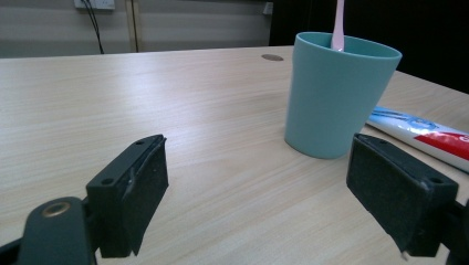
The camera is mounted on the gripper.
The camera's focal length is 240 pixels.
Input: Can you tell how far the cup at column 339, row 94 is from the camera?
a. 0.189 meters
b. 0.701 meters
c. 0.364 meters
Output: a.
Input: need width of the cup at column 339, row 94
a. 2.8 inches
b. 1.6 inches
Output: a.
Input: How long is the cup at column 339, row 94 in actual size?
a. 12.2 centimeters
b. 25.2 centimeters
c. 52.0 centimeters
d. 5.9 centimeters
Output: a.
